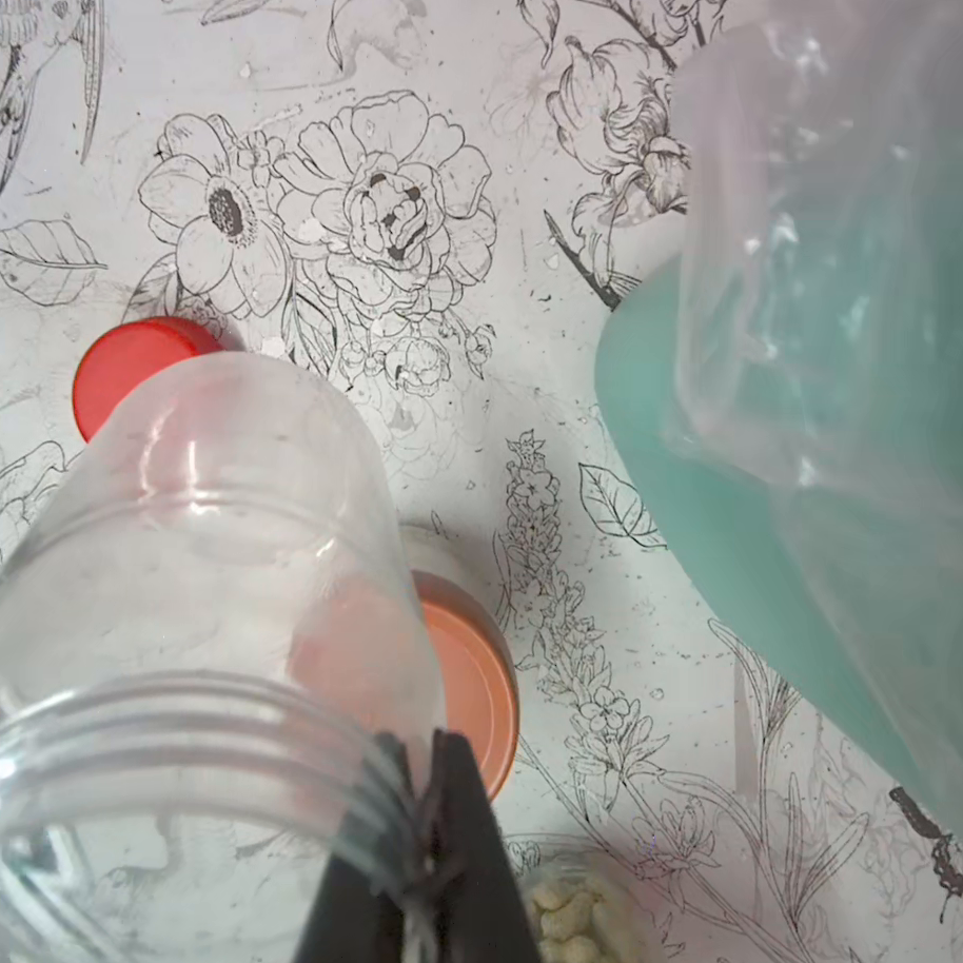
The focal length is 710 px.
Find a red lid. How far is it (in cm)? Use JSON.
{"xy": [153, 342], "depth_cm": 32.2}
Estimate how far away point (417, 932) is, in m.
0.071
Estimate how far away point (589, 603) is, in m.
0.355
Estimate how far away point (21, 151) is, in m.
0.352
